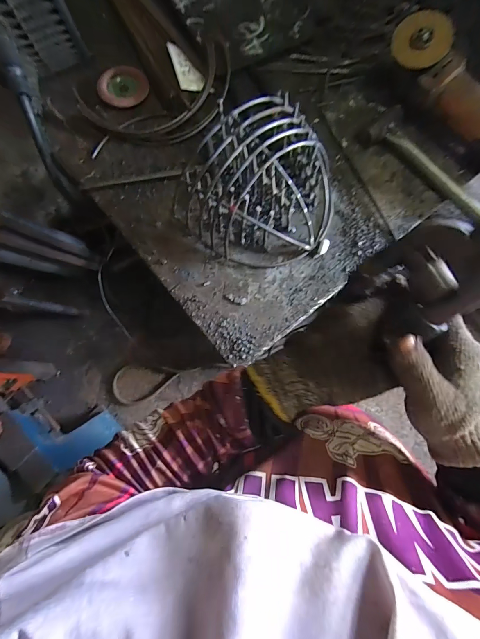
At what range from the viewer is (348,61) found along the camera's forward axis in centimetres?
54.6

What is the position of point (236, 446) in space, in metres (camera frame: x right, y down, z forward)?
(-0.003, 0.114, 0.281)

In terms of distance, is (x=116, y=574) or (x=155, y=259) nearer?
(x=116, y=574)

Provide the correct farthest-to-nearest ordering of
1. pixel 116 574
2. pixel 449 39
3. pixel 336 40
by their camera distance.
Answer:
pixel 336 40 > pixel 449 39 > pixel 116 574

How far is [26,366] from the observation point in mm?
1234

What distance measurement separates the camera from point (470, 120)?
1.495ft

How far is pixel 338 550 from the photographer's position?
17.0cm

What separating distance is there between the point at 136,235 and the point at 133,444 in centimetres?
32.1

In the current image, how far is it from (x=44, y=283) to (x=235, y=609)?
1.630m

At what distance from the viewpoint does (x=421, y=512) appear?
0.252 m

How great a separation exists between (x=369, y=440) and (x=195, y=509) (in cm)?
19.9

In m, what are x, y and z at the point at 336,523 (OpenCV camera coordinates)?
(0.071, 0.149, 0.229)

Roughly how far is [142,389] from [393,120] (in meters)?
1.228

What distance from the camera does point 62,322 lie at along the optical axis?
1311mm

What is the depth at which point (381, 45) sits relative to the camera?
0.528 metres

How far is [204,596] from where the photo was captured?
147mm

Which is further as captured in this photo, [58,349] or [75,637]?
[58,349]

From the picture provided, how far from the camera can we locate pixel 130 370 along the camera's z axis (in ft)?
4.431

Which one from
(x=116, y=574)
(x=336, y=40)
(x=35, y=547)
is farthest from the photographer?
(x=336, y=40)

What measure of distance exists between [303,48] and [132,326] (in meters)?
1.105

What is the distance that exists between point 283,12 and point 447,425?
0.699 m

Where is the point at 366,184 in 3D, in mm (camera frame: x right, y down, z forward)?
(201, -215, 499)

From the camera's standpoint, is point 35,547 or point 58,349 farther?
point 58,349
